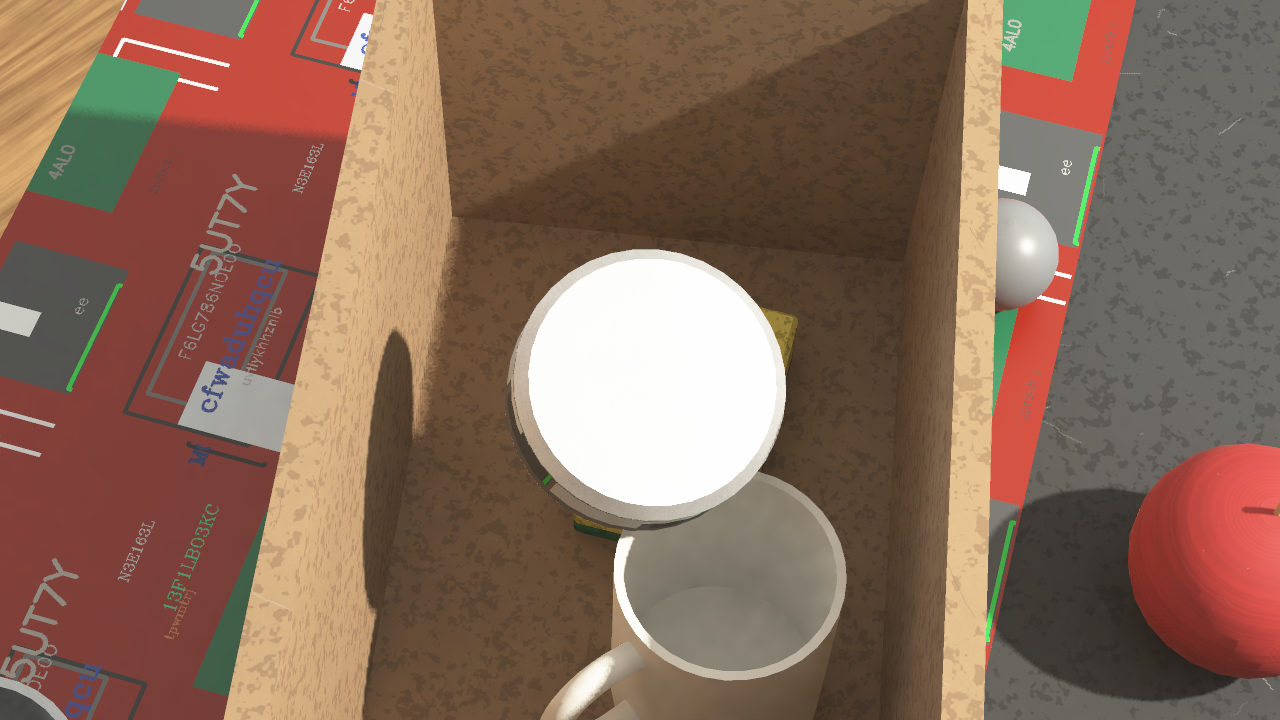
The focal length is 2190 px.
A grasp on the can @ <644, 390> requires a jaw opening of about 84 millimeters.
